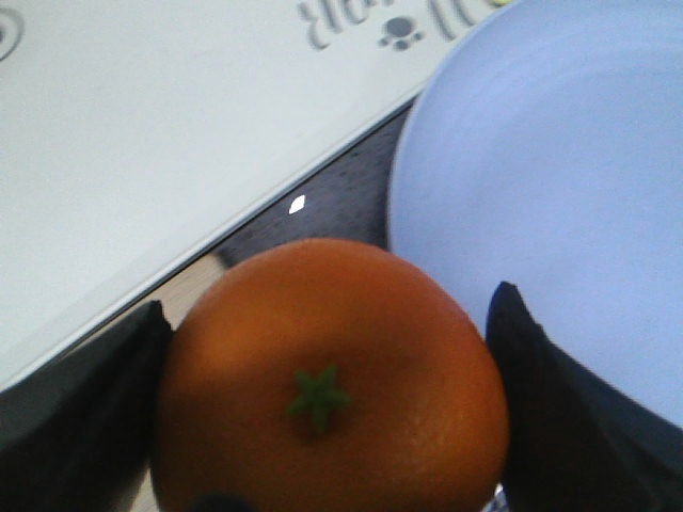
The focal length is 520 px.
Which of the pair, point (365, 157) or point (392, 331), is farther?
point (365, 157)

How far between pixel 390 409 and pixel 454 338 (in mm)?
19

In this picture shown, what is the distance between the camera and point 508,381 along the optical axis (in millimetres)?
101

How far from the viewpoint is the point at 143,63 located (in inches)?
10.34

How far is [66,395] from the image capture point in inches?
2.89

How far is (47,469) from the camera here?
6.9cm

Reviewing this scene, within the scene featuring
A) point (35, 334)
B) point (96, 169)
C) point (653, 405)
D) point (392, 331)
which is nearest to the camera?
point (392, 331)

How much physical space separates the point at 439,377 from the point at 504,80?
7.51 inches

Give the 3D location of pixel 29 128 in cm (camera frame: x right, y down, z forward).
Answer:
(-15.1, -5.0, 25.5)

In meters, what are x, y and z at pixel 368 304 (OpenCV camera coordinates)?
(0.005, 0.013, 0.093)

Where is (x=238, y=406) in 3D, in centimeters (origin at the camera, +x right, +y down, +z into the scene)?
(-1.7, 2.8, 8.5)

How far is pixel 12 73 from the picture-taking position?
0.872ft

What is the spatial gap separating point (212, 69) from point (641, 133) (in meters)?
0.20

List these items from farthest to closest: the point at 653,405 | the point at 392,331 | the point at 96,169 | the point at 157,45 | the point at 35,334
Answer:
the point at 157,45 > the point at 96,169 > the point at 35,334 > the point at 653,405 > the point at 392,331

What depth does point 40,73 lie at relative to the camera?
26.5cm

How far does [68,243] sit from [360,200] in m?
0.13

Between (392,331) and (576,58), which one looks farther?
(576,58)

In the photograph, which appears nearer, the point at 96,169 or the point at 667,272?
the point at 667,272

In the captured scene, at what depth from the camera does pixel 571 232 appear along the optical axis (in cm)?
22.1

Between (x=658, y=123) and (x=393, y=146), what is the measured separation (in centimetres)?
11.7

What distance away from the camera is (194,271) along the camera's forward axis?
0.21 metres

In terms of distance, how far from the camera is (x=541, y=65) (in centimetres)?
24.5

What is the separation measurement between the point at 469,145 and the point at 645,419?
17.7 centimetres
